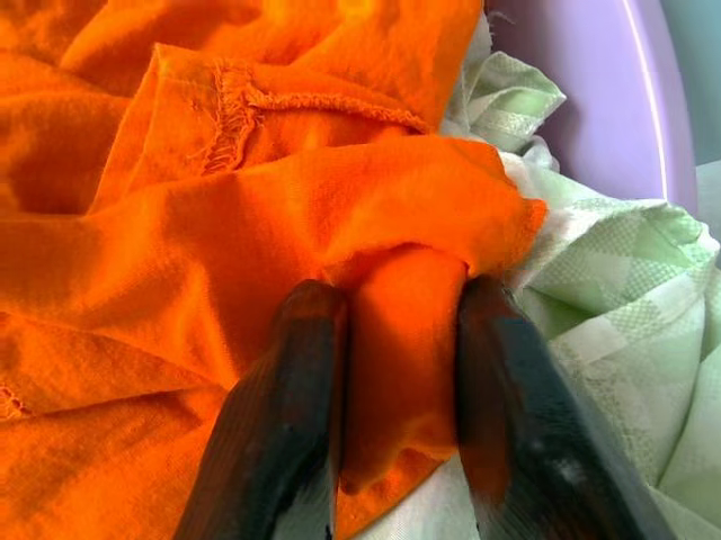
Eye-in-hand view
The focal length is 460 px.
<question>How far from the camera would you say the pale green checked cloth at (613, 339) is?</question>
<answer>about 92 millimeters</answer>
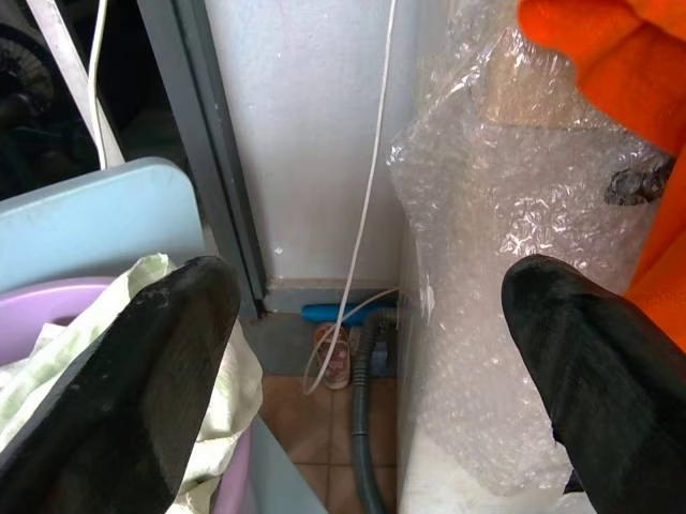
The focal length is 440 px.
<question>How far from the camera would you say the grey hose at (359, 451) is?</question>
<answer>about 849 millimeters</answer>
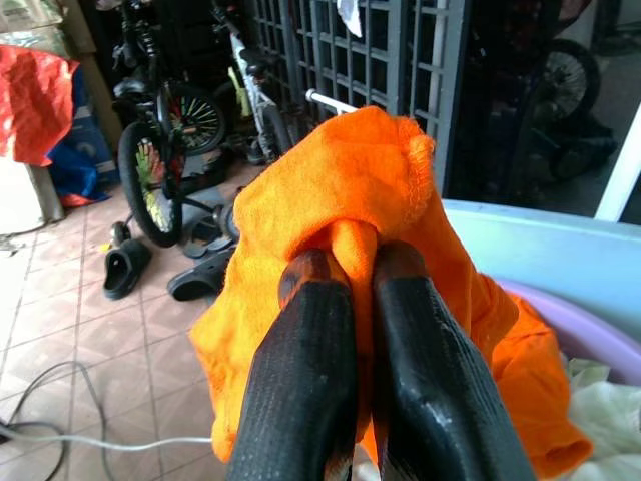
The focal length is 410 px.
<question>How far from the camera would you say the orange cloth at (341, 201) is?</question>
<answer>about 88 millimeters</answer>
